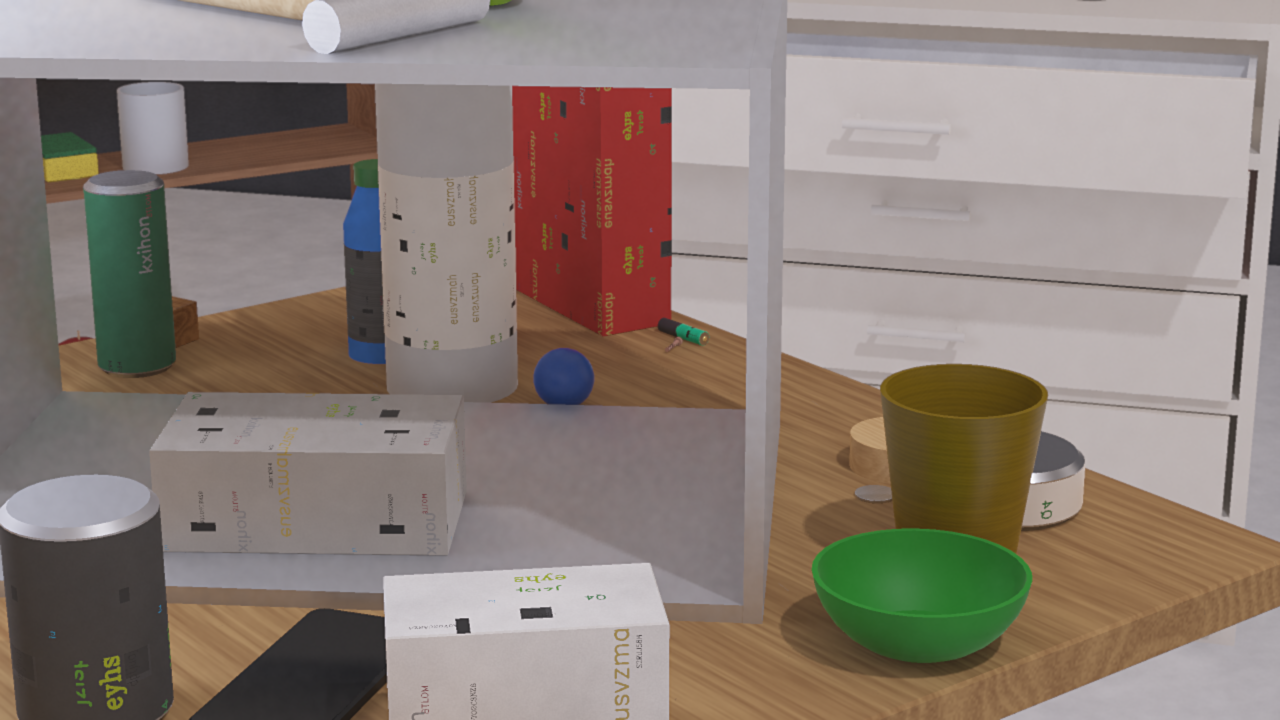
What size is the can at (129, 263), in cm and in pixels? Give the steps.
Real size: about 14.0 cm
Edge pixels: (122, 170), (139, 377)
Size in pixels = sqrt((139 - 122)^2 + (377 - 170)^2) = 208 px
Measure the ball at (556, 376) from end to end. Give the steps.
Real size: about 3.9 cm
Edge pixels: (533, 376), (593, 376)
Size in pixels = 593 - 533 = 60 px
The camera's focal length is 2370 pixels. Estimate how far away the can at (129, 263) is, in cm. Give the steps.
Distance = focal length * real size / size in pixels = 2370 * 14.0 / 208 = 159.5 cm
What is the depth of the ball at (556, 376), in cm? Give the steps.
Distance = focal length * real size / size in pixels = 2370 * 3.9 / 60 = 154.1 cm
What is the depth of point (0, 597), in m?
1.270
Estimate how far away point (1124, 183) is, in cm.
238.9
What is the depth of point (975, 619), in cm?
115.5
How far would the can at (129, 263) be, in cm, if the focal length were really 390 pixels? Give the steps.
Distance = focal length * real size / size in pixels = 390 * 14.0 / 208 = 26.2 cm
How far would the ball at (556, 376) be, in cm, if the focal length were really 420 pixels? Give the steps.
Distance = focal length * real size / size in pixels = 420 * 3.9 / 60 = 27.3 cm
